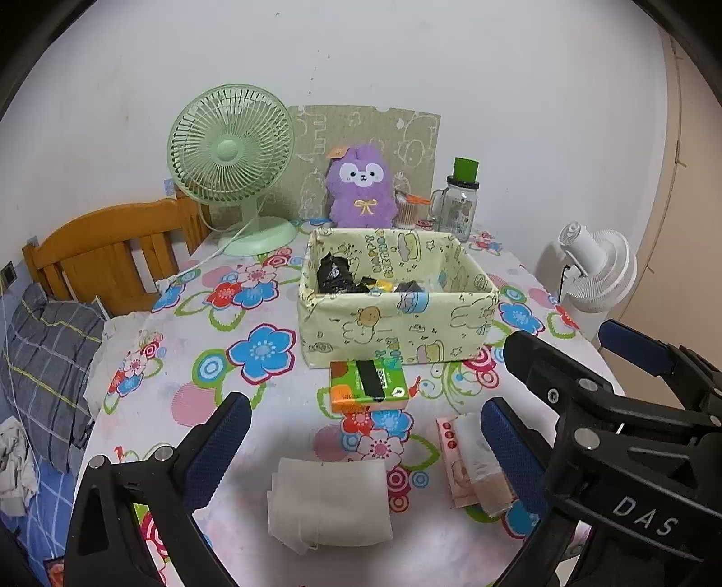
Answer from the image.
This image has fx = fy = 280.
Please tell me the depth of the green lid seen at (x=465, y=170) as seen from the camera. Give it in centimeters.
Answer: Around 48.7 centimeters
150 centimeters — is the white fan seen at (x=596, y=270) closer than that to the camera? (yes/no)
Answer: Yes
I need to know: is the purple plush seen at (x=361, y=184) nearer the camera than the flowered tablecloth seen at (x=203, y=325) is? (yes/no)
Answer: No
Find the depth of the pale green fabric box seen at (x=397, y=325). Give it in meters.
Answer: Around 0.258 meters
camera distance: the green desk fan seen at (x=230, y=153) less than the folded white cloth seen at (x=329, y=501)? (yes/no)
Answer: No
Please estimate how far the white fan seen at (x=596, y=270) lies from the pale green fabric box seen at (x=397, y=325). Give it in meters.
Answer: Around 0.748 meters
